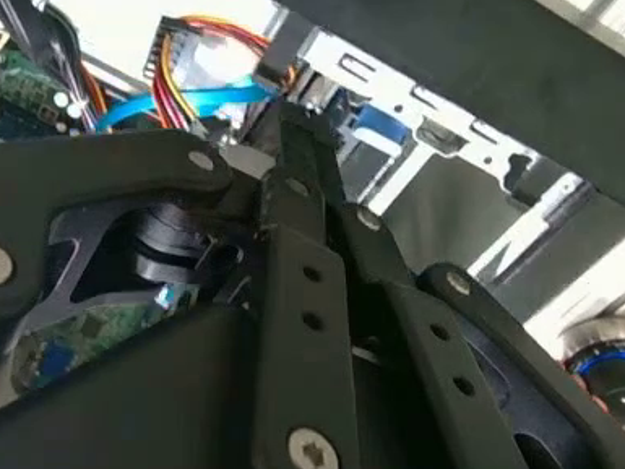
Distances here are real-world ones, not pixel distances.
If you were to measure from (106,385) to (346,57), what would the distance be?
14.1 cm

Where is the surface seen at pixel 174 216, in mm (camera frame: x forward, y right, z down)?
(105, -23, -3)

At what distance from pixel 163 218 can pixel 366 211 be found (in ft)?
0.150

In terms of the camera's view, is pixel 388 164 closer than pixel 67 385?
No

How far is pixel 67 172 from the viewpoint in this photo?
0.088 metres

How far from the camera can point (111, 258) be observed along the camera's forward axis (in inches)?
4.16

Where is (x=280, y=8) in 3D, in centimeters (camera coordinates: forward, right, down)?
(17.8, -0.9, -6.4)

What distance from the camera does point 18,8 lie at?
22.5cm

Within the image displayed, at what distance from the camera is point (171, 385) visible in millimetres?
72

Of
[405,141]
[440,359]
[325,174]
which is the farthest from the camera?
[405,141]

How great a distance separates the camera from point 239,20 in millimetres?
181

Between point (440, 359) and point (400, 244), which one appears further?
point (400, 244)

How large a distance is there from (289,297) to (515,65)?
12.7cm

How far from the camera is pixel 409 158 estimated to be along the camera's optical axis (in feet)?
0.738

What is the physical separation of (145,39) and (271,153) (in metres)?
0.259

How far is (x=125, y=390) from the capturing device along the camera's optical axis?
0.224ft

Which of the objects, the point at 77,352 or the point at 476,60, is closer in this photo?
the point at 476,60

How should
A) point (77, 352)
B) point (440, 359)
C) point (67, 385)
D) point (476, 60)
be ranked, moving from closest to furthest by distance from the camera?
1. point (67, 385)
2. point (440, 359)
3. point (476, 60)
4. point (77, 352)

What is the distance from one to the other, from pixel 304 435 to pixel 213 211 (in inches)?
2.01

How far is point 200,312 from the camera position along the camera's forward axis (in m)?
0.085

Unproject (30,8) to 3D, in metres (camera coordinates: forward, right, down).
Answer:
(0.227, -0.106, -0.085)

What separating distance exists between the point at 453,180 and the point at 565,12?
142 mm

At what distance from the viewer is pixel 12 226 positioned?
75mm
